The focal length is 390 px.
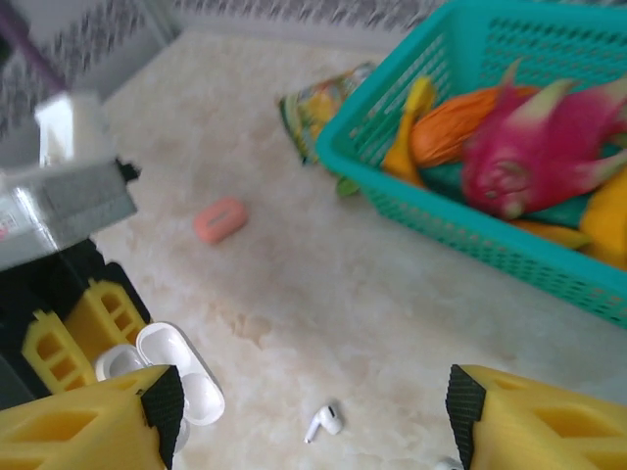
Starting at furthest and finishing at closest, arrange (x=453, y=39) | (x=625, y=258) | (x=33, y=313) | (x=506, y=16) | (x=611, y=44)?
(x=453, y=39) → (x=506, y=16) → (x=611, y=44) → (x=625, y=258) → (x=33, y=313)

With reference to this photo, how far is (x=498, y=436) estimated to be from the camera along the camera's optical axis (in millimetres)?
70

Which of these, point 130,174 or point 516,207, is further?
point 516,207

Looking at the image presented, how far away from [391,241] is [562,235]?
0.14 metres

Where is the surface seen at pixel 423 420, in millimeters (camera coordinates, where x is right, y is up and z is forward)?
(83, -137, 289)

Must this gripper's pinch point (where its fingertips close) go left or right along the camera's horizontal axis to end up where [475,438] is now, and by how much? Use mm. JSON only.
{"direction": "right", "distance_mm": 33}

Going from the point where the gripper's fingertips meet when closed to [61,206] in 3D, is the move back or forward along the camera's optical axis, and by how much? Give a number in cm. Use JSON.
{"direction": "forward", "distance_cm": 3.4}

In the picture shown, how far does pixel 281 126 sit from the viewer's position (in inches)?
20.51

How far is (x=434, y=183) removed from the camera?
1.296 feet

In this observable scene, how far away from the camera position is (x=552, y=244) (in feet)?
0.76

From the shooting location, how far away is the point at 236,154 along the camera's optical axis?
51.3 centimetres

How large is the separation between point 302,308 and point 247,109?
0.34m

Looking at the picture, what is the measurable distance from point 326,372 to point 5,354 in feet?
0.76

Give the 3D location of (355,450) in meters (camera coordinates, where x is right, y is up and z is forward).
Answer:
(0.031, -0.160, 0.289)

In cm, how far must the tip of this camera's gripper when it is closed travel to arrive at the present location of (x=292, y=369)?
25.4

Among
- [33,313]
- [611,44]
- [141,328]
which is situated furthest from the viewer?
[611,44]

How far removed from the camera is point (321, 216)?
419 mm

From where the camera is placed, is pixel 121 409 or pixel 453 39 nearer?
pixel 121 409

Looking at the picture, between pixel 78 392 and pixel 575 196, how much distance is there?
0.35 meters

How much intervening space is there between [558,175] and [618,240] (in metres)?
0.07

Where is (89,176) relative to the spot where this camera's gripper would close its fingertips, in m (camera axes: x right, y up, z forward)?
(-0.082, 0.058, 0.046)

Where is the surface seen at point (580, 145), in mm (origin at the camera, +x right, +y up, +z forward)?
(201, 71, 288)

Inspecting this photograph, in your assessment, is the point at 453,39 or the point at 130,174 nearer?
the point at 130,174

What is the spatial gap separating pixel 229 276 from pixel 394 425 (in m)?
0.21

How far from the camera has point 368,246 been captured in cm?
38.5

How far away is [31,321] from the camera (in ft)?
0.52

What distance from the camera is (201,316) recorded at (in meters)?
0.39
